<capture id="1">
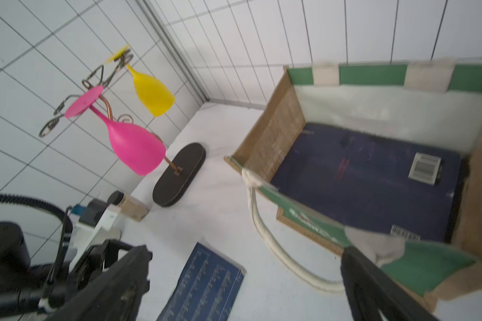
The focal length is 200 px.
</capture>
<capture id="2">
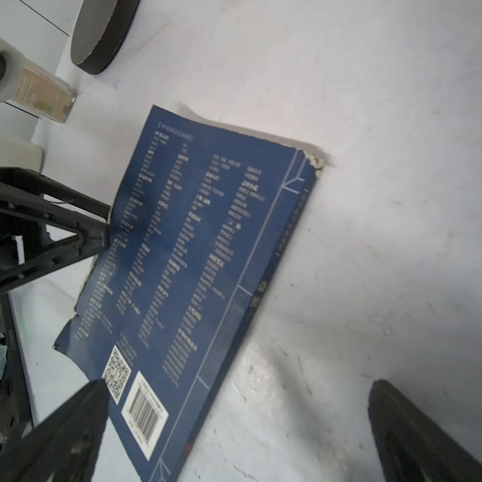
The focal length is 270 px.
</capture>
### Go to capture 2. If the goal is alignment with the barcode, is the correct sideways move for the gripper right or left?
left

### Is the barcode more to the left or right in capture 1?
right

